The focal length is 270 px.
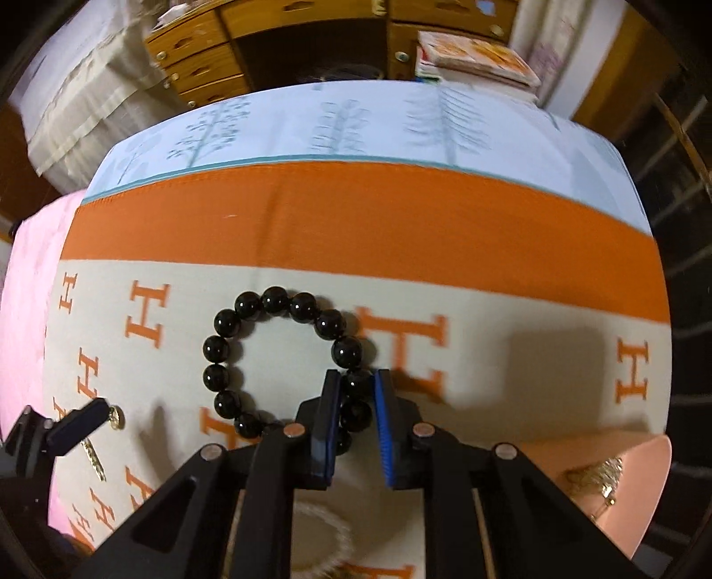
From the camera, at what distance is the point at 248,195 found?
16.3 cm

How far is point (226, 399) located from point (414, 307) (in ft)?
0.357

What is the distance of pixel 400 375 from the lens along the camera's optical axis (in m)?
0.130

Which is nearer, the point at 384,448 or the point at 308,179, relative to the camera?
the point at 384,448

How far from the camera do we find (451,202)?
0.487 ft

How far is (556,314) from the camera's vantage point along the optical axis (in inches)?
5.05

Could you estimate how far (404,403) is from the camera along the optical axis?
102mm

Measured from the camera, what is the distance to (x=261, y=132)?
0.589 feet

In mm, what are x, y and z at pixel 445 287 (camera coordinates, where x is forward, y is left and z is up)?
(138, -47, 10)

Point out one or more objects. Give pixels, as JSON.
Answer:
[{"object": "peach box", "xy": [628, 470]}, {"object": "orange band", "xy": [356, 223]}]

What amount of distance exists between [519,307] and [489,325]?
0.074ft

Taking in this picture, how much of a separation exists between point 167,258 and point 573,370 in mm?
277

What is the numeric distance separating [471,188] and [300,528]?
22.9 centimetres

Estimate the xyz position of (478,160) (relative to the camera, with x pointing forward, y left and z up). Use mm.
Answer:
(156, -84, 101)

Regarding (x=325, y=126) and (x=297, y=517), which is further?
(x=325, y=126)

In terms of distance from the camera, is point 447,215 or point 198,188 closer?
point 447,215

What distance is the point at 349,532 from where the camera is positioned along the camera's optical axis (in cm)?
11.1

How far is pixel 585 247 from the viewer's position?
135 mm
